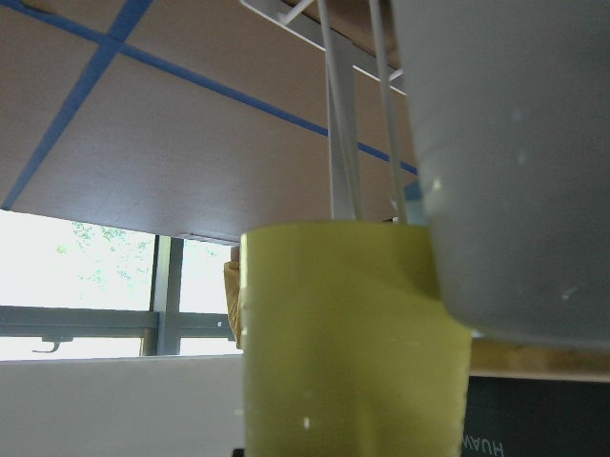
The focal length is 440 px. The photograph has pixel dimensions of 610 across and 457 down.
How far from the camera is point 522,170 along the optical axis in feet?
0.224

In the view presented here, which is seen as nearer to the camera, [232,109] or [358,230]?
[358,230]

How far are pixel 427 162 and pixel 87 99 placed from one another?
0.290 meters

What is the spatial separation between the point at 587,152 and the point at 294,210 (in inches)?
19.51

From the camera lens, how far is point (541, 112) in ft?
0.218

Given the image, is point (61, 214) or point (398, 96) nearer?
point (398, 96)

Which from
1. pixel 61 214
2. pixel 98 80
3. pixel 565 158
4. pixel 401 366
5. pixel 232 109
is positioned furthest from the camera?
pixel 61 214

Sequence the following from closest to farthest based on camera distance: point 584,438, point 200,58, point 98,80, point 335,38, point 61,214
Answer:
point 335,38 → point 200,58 → point 98,80 → point 584,438 → point 61,214

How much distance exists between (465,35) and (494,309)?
0.152ft

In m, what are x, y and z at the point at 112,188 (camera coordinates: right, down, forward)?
(-0.207, -0.042, 0.472)

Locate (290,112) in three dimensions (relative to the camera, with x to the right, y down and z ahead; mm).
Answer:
(-12, -84, 323)

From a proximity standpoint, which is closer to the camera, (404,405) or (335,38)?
(404,405)

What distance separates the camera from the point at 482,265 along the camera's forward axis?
0.074 metres

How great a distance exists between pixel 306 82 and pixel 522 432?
507mm

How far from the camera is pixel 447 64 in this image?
3.05 inches

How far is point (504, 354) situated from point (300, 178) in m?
0.326

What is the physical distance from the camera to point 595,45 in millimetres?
63

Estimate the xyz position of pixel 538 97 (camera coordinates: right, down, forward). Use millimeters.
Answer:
(35, -20, 67)

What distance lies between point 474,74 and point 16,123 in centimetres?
36.4

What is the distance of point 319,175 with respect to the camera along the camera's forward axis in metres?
0.443

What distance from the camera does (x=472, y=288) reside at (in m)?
0.077

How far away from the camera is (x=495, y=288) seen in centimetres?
7.3

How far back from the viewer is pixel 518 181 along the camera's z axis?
0.226 feet
